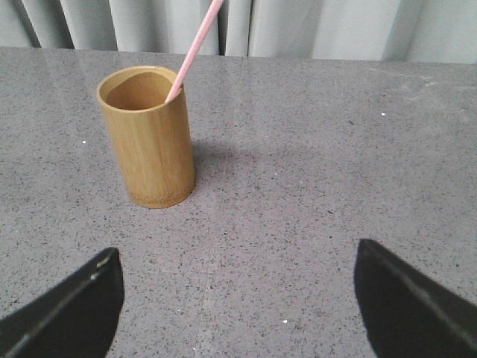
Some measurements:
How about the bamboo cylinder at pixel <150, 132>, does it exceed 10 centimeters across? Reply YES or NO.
NO
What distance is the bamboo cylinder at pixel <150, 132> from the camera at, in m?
From where the picture was taken, the bamboo cylinder at pixel <150, 132> is about 0.323 meters away.
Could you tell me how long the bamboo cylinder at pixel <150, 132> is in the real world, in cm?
Lengthwise, the bamboo cylinder at pixel <150, 132> comes in at around 14.6 centimeters.
